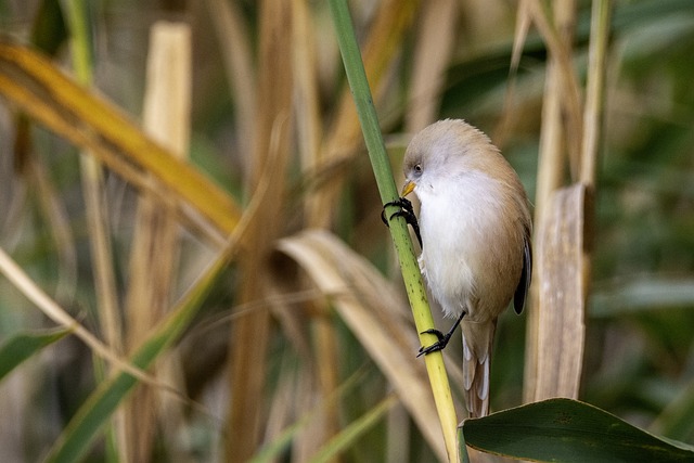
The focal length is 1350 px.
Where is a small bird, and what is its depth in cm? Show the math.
Position in the image: (470, 239)
Endpoints: (454, 119), (487, 412)
Span in the image = sqrt((487 - 454)**2 + (412 - 119)**2) = 295 px
Real span ~ 11.5 cm
Depth = focal length * real span / span in the image = 1350 * 11.5 / 295 = 52.6 cm
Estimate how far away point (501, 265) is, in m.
0.534
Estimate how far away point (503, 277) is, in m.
0.536
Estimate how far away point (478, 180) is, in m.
0.525
